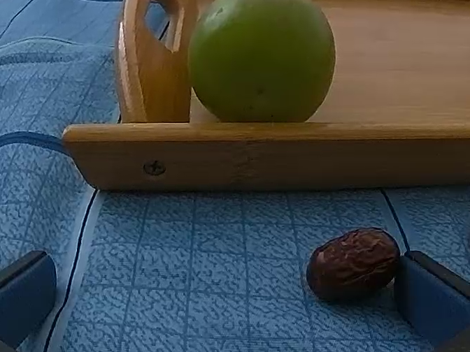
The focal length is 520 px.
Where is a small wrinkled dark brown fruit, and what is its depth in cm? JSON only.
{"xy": [349, 267], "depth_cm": 14.1}
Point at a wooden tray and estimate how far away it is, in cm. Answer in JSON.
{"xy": [446, 88], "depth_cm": 26.0}
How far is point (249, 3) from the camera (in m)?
0.188
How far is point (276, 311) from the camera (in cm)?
14.2
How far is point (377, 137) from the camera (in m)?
0.181
